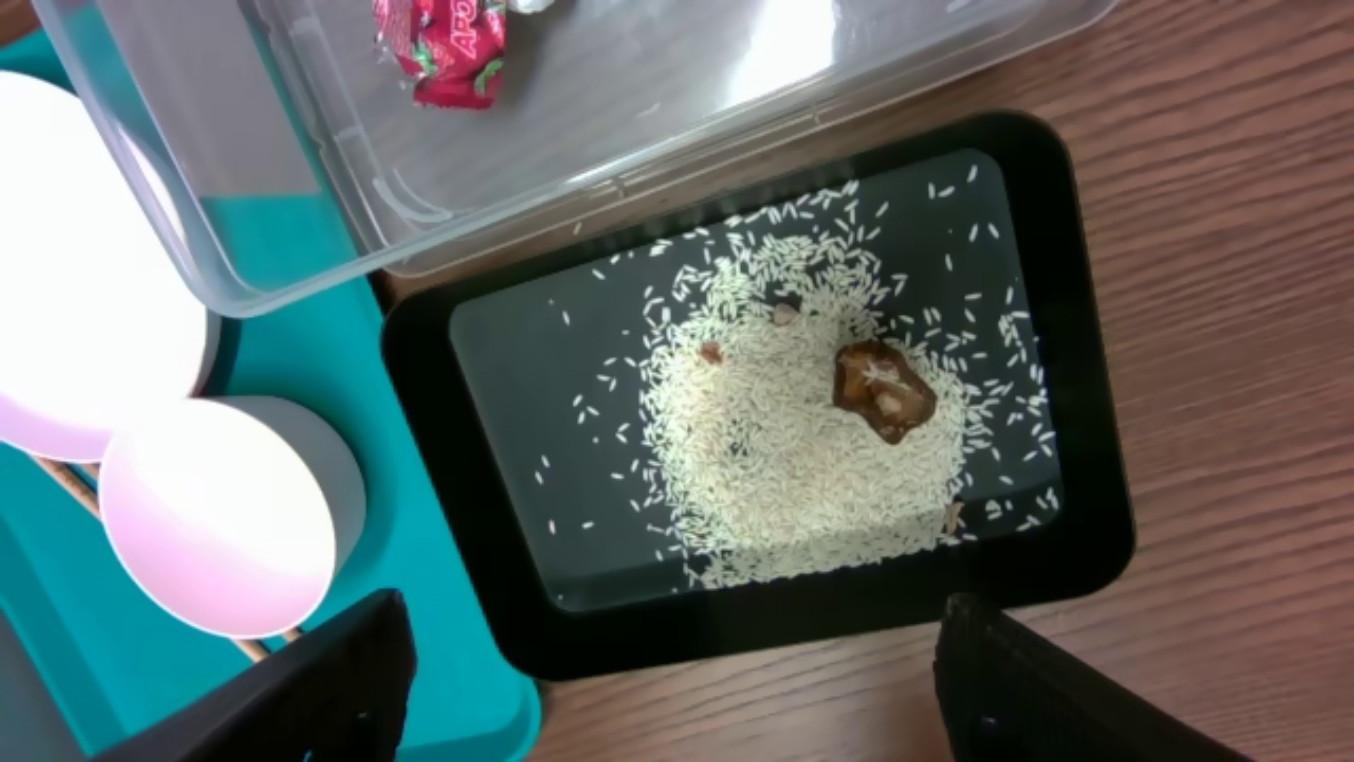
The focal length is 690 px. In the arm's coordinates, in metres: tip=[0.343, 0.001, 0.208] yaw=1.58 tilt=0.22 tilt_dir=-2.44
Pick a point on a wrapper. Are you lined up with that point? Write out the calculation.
Wrapper: at (443, 49)
Where the gripper would land: (742, 332)
Gap right in the picture: about -0.106 m
Gap up in the picture: about 0.108 m
Picture right, in the arm's axes = (cos(yaw), sin(yaw)) = (cos(1.58), sin(1.58)) = (-0.009, 1.000)
Picture up, in the arm's axes = (-sin(yaw), cos(yaw)) = (-1.000, -0.009)
Move = gap right * picture right + gap up * picture up = -0.106 * (-0.009, 1.000) + 0.108 * (-1.000, -0.009) = (-0.107, -0.107) m
Target = tip + move = (0.343, 0.001) + (-0.107, -0.107) = (0.236, -0.106) m
Length of the move = sqrt((-0.107)^2 + (-0.107)^2) = 0.151 m
Lined up (within 0.02 m)? 0.151 >= 0.02, so no
